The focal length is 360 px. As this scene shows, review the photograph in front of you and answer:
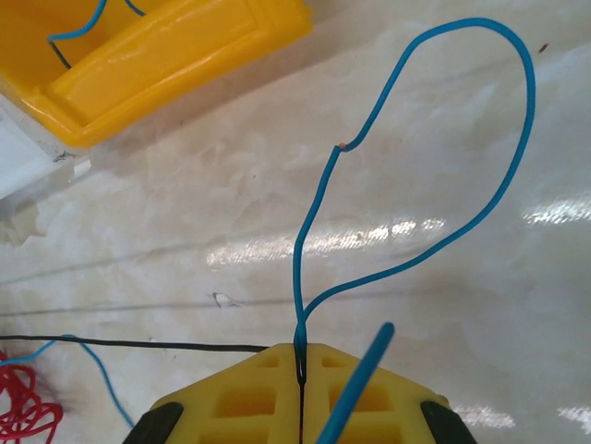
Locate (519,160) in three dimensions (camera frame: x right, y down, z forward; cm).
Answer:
(7.3, -2.1, 11.8)

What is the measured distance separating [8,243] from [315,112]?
229 mm

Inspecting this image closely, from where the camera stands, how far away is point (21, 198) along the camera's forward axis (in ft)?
0.763

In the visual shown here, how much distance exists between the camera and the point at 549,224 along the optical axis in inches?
4.55

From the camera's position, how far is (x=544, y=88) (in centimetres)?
11.4

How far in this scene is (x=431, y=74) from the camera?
128 mm

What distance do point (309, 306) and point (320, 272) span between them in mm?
15

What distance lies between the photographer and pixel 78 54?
0.162 m

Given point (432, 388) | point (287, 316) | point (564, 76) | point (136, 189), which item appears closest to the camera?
point (564, 76)

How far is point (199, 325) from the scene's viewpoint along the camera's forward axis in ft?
0.580

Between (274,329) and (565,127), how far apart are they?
13.0cm

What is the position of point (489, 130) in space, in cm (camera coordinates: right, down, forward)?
(6.5, -3.2, 12.1)

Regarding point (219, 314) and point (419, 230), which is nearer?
point (419, 230)

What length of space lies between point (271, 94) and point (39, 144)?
106 millimetres

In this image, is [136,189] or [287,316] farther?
[136,189]

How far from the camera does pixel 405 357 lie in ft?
0.447

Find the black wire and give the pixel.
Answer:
(139, 345)

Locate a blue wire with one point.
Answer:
[480, 213]

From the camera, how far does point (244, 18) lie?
0.385 feet
